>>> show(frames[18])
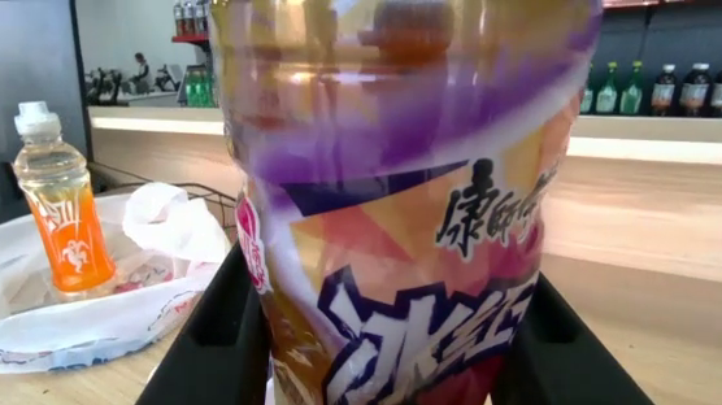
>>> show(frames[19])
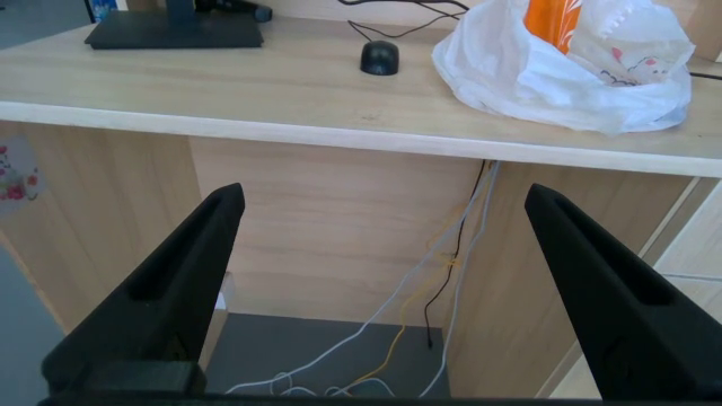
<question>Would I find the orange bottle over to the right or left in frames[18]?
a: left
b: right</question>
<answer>a</answer>
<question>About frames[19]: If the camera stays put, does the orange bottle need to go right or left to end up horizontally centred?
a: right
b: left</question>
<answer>b</answer>
